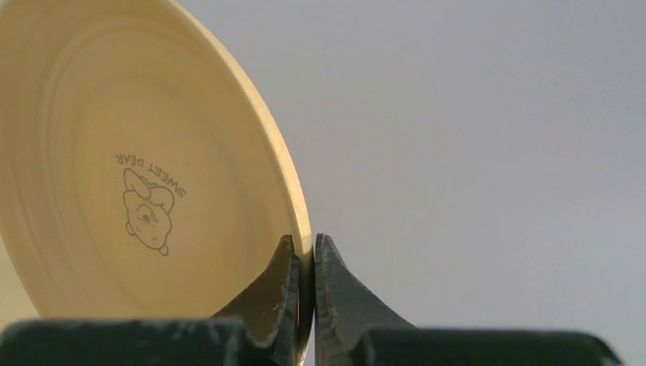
[INFO] more distant of the spot at pixel <393, 351> / the spot at pixel <581, 74>: the spot at pixel <581, 74>
[INFO] camera range to the spot at pixel <361, 31>: 48.1 cm
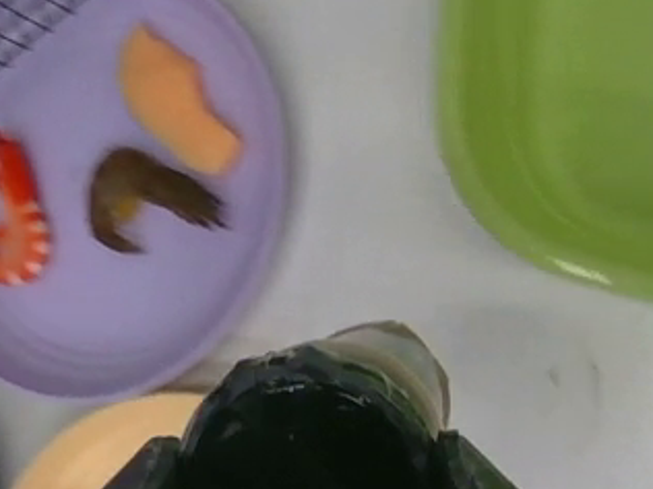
[INFO] more distant of the spot at pixel <296, 477> / the spot at pixel <325, 19>: the spot at pixel <325, 19>
[INFO] camera range to the spot at pixel <77, 227>: 42.4 cm
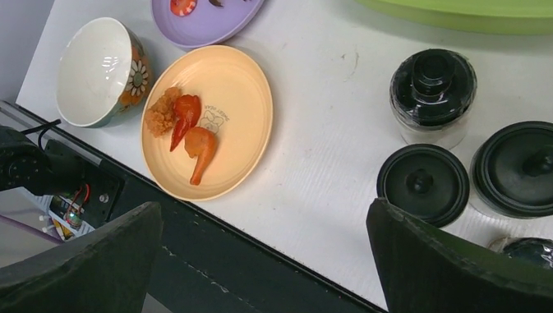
[INFO] more distant of the spot at pixel <120, 75> / the spot at pixel <508, 72>: the spot at pixel <120, 75>
[INFO] camera range to the spot at pixel <518, 11>: 27.2 cm
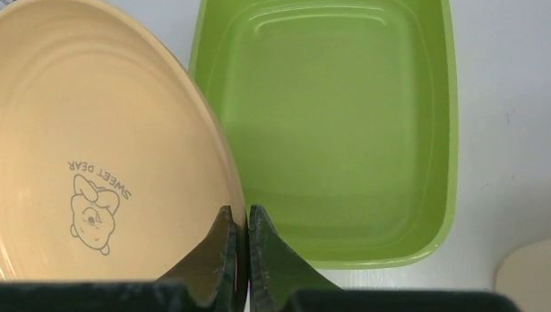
[INFO] more distant of the spot at pixel <103, 203> / the spot at pixel <374, 198>: the spot at pixel <374, 198>
[INFO] camera range to the spot at pixel <391, 125>: 47.9 cm
